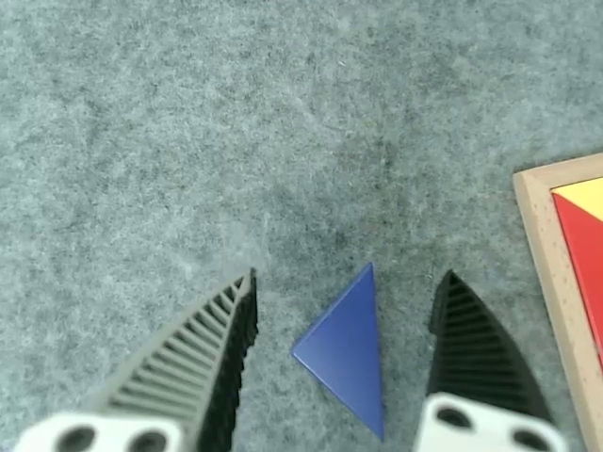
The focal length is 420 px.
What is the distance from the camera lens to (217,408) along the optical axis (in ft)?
0.267

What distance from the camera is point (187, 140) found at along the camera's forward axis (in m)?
0.182

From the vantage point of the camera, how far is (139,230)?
0.176 meters

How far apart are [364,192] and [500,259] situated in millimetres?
64

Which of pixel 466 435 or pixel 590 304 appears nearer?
pixel 466 435

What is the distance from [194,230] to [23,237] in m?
0.069

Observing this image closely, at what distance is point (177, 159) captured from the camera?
181mm

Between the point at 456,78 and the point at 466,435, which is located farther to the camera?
the point at 456,78

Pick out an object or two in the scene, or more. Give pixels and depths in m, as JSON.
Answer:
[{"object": "wooden tray", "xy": [539, 226], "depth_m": 0.173}, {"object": "dark blue triangle", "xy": [346, 353], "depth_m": 0.165}, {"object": "counter", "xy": [187, 113], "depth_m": 0.184}]

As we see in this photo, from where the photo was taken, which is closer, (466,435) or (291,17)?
(466,435)

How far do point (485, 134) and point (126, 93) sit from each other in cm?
15.6

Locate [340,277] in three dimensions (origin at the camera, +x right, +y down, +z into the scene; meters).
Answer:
(0.017, 0.021, 0.177)

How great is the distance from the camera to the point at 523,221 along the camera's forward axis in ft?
0.591

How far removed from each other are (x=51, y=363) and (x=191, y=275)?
6.5 cm

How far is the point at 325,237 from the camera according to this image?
0.178 metres

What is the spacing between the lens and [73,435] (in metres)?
0.071

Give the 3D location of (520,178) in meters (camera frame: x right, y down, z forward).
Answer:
(0.092, -0.020, 0.178)

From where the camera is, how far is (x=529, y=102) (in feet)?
0.620
